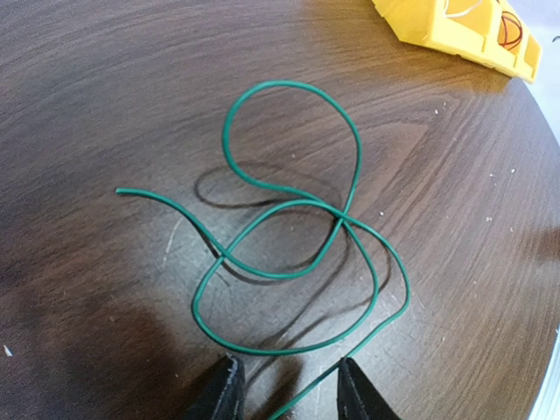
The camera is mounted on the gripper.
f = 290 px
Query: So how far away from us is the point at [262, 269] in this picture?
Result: Approximately 0.111 m
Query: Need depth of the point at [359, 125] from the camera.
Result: Approximately 0.155 m
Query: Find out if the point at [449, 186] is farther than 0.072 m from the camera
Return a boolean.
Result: True
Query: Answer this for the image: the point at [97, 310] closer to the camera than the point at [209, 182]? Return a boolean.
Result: True
